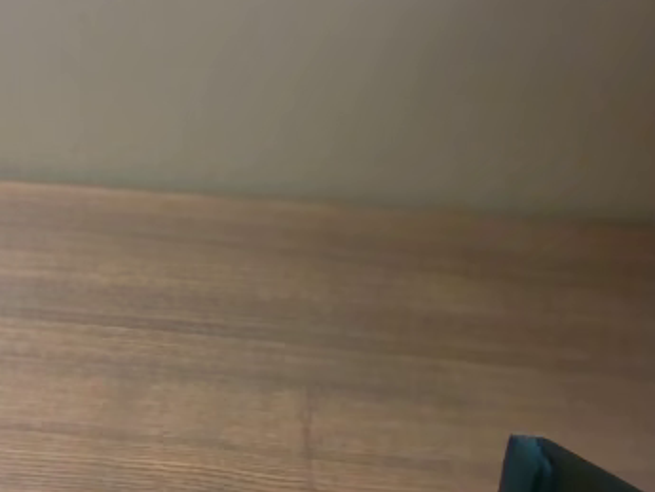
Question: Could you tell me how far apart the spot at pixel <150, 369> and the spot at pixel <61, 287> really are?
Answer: 116mm

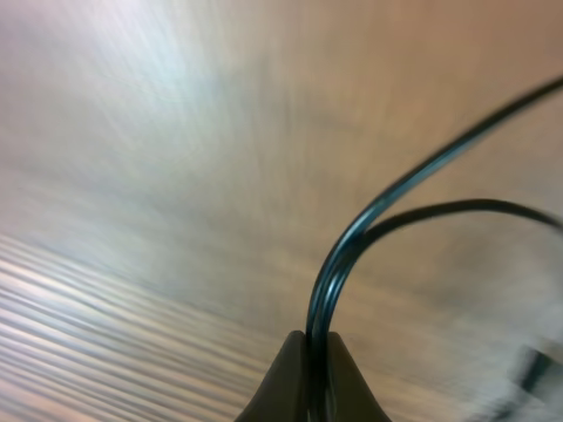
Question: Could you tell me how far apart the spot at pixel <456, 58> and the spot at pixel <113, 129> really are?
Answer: 174mm

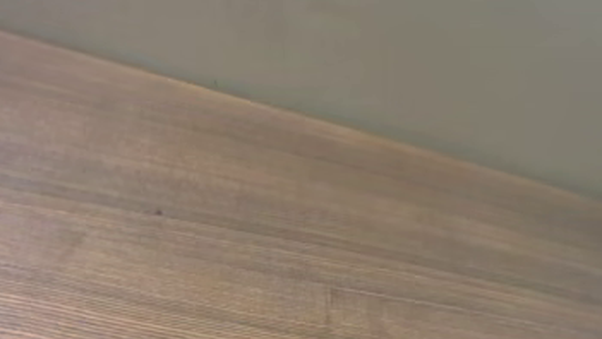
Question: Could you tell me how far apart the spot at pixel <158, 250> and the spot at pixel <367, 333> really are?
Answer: 146mm

